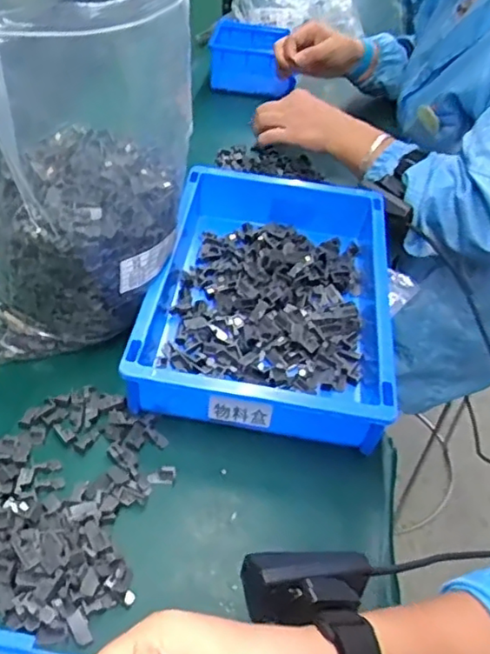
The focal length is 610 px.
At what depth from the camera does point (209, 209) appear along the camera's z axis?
0.69 metres

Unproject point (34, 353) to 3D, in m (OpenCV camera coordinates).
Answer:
(-0.189, 0.024, 0.535)

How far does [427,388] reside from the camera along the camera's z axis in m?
0.93

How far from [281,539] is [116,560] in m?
0.12

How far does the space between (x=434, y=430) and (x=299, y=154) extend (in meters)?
0.95

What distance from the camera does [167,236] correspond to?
0.52 meters

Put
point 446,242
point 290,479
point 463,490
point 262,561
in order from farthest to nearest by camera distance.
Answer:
point 463,490 > point 446,242 > point 290,479 > point 262,561

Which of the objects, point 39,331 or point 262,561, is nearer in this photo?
point 262,561

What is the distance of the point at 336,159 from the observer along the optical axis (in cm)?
77.6

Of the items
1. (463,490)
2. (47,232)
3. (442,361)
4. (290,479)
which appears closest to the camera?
(47,232)

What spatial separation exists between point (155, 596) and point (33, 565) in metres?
0.08

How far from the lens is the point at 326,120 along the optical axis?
29.16 inches

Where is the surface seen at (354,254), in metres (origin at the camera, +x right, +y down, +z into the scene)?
(0.118, -0.079, 0.670)

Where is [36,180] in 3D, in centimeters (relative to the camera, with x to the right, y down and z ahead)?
(-16.7, -11.7, 47.7)

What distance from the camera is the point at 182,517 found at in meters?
0.45

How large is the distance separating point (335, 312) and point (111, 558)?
1.017 feet

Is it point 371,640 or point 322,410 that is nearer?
point 371,640

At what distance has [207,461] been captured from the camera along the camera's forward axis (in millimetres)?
485

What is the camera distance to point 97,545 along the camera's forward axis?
41.3 centimetres

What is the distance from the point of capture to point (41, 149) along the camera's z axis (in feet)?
1.70

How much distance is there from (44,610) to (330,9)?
1.04m

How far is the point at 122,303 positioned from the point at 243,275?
0.463 feet

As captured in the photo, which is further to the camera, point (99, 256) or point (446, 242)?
point (446, 242)
